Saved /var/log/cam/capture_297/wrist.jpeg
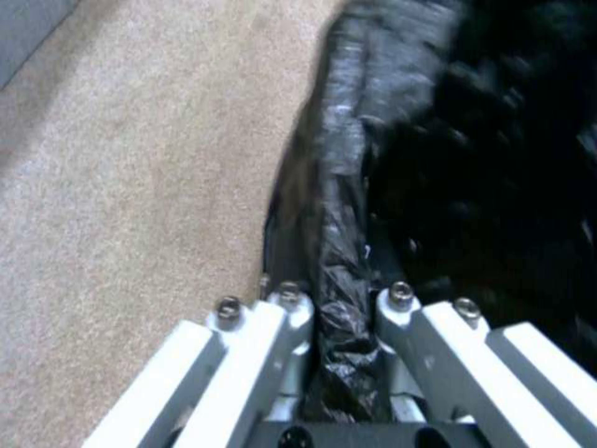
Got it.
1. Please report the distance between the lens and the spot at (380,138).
12.8 centimeters or so.
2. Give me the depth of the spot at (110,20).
Estimated at 39.5 centimeters.
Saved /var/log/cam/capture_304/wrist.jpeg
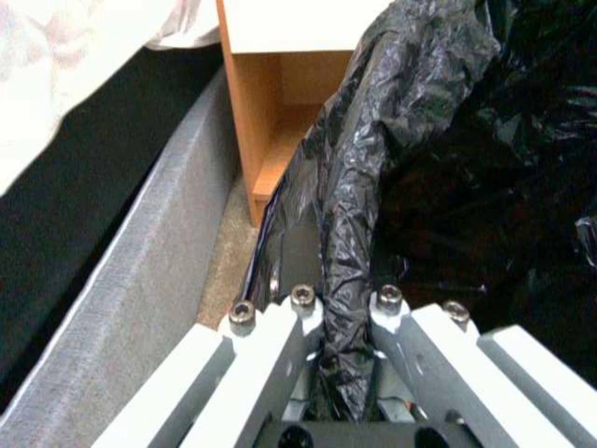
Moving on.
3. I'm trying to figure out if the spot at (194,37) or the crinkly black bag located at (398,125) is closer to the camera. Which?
the crinkly black bag located at (398,125)
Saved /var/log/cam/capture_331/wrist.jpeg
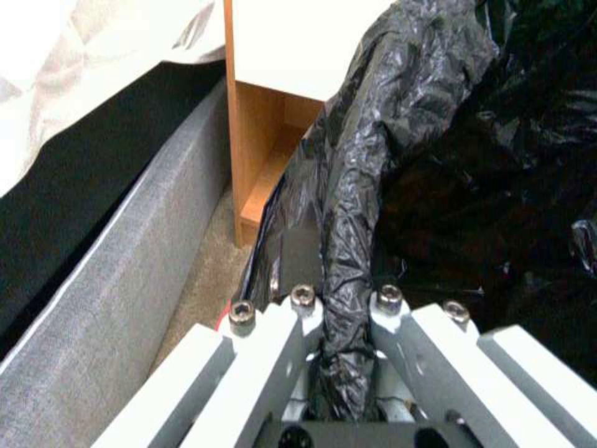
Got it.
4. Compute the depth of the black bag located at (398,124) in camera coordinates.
It's about 12.4 centimeters away.
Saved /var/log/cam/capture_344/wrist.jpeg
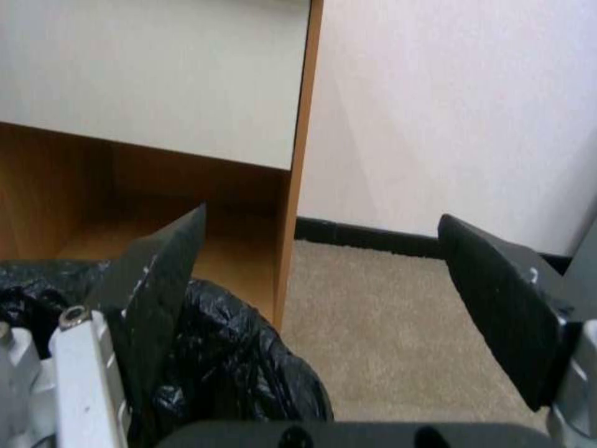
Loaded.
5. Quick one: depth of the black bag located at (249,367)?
Its depth is about 20.1 centimeters.
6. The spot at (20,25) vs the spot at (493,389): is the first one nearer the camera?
yes
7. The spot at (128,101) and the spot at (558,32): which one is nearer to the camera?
The spot at (128,101) is nearer.
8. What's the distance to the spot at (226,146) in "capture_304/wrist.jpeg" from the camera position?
Somewhere near 68.7 centimeters.
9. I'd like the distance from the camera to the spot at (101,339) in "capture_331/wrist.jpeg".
Roughly 35.4 centimeters from the viewpoint.
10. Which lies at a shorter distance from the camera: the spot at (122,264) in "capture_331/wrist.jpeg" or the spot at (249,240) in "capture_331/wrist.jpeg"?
Should be the spot at (122,264) in "capture_331/wrist.jpeg".
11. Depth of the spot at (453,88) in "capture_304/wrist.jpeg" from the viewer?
13.1 centimeters from the camera.
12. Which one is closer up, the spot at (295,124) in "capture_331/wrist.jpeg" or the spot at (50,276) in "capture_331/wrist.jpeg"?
The spot at (50,276) in "capture_331/wrist.jpeg" sits closer.
